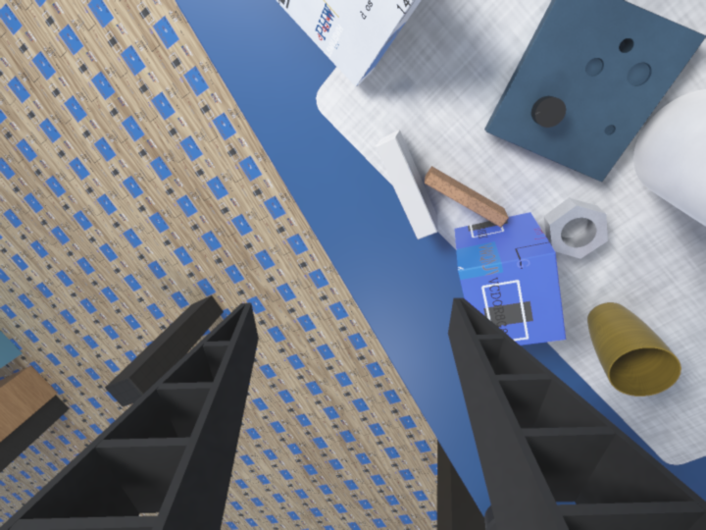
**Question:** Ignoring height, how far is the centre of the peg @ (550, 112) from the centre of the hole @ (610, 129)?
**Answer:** 5 centimetres

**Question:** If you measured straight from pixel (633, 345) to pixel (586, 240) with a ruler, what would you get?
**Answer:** 8 centimetres

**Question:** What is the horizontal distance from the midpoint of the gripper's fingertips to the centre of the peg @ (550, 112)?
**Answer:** 11 centimetres

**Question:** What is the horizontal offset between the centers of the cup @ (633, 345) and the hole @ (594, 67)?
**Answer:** 21 centimetres

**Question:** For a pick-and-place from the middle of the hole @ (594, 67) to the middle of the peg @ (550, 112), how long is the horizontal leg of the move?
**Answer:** 4 centimetres

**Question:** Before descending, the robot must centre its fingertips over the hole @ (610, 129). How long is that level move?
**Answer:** 14 centimetres

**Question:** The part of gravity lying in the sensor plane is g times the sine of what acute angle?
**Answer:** 29 degrees

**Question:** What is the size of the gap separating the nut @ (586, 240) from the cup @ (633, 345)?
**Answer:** 6 centimetres

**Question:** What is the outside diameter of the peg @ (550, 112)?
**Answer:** 2 centimetres

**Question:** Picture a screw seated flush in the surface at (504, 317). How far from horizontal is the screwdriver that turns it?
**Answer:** 90 degrees

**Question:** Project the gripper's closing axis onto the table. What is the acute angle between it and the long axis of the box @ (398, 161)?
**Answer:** 64 degrees

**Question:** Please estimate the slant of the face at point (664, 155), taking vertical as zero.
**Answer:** 1 degree

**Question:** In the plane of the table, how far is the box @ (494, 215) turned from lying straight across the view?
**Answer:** 27 degrees

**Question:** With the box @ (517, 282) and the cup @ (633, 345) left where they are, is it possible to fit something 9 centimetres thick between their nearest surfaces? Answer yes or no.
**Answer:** No

